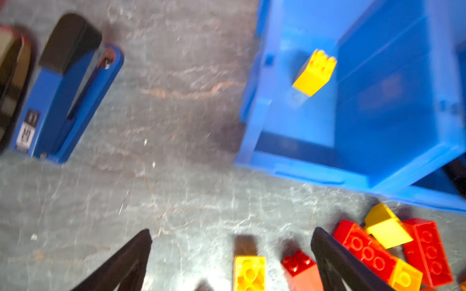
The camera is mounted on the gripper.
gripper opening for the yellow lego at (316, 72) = 3.6 cm
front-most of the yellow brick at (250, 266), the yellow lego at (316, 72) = The yellow brick
